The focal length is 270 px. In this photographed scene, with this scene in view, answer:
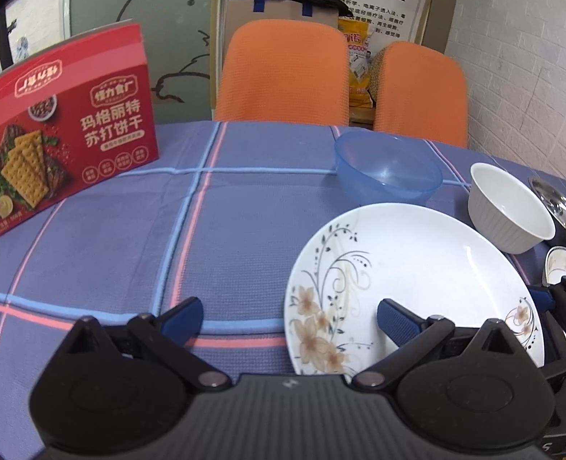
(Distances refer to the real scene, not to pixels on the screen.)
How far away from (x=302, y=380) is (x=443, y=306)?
138 mm

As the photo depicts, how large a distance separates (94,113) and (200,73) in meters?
1.12

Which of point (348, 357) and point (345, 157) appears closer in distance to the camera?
point (348, 357)

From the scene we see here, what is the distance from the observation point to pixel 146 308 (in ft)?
0.48

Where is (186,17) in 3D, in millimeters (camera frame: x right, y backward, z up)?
(-445, -869, 955)

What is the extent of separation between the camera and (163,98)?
1144 mm

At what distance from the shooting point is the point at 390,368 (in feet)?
0.21

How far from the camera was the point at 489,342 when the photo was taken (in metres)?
0.07

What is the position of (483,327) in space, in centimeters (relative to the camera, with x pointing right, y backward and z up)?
(7.4, -7.4, -3.6)

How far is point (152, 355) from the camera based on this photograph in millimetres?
72

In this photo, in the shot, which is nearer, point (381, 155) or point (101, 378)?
point (101, 378)

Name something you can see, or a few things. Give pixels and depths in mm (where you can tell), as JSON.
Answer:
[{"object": "cracker box", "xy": [72, 132]}, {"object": "bench", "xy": [140, 230], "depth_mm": 191}]

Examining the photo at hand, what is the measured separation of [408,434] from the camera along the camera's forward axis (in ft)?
0.13

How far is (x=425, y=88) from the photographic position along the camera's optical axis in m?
0.69

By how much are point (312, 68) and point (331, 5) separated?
1.322ft

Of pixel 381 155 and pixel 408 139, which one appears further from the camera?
pixel 408 139

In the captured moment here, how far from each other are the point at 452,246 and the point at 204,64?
128.7 cm

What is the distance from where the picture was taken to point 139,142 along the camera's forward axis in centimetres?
23.7
